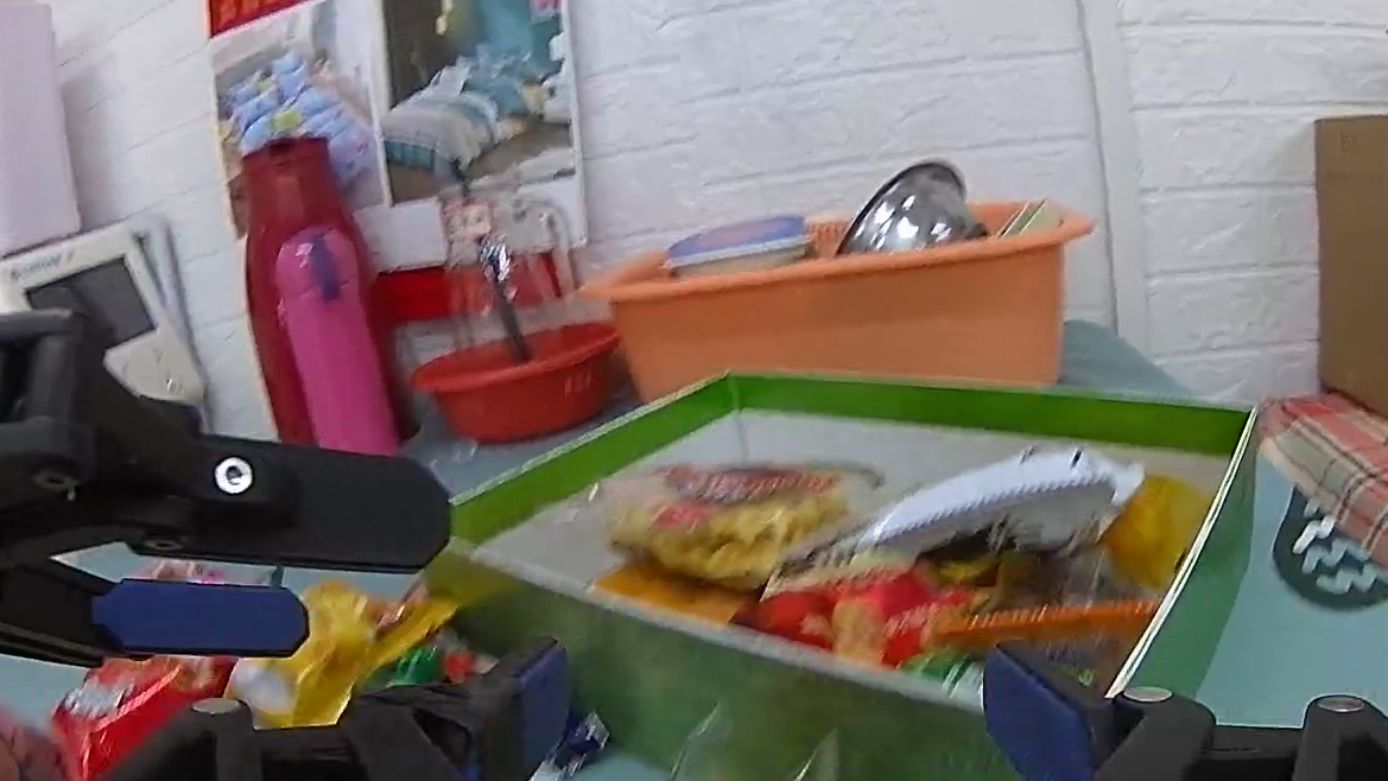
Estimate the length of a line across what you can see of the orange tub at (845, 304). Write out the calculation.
True size ≈ 27.3 cm
Edge pixels: (609, 308), (1064, 291)
Apparent size = √((1064 - 609)² + (308 - 291)²) = 455 px
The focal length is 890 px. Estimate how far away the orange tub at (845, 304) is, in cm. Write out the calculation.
Depth = focal length × true size / apparent size = 890 × 27.3 / 455 = 53.4 cm
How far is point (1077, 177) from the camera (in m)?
0.695
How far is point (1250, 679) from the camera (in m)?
0.258
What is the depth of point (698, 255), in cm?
57.7
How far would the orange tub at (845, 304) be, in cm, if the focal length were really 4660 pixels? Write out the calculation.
Depth = focal length × true size / apparent size = 4660 × 27.3 / 455 = 279.6 cm
